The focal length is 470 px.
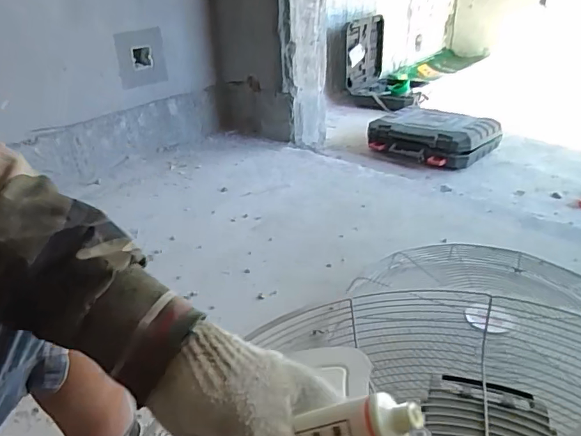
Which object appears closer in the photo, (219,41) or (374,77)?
(219,41)

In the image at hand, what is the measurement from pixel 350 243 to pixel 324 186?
313 mm

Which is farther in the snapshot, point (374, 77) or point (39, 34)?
point (374, 77)

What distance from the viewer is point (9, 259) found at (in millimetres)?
273

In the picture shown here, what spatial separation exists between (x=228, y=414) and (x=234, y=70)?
170.7 centimetres

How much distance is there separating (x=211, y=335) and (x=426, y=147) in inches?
57.12

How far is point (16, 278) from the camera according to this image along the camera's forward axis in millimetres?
279

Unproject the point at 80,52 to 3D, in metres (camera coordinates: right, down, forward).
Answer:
(-0.707, -0.556, 1.541)

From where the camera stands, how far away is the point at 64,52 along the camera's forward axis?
5.006ft

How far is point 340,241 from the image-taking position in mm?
1191

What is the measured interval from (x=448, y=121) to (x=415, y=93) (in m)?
0.622

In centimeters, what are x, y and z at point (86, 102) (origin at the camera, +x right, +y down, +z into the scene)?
(-70.6, -40.0, 159.0)

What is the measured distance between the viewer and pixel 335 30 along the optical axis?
7.325 ft

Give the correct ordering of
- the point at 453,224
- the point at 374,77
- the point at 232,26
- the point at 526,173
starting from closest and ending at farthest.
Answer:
the point at 453,224
the point at 526,173
the point at 232,26
the point at 374,77

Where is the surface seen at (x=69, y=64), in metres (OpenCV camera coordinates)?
(-0.738, -0.515, 1.533)

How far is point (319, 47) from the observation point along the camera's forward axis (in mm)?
1678

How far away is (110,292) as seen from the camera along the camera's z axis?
10.88 inches

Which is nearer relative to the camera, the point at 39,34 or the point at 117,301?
the point at 117,301

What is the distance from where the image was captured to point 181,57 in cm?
173.0

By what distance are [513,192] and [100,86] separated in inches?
54.13

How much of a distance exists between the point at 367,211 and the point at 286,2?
80.6cm

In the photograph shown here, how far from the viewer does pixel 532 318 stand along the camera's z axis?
0.944 m

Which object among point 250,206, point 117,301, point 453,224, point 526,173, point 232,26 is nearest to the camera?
point 117,301
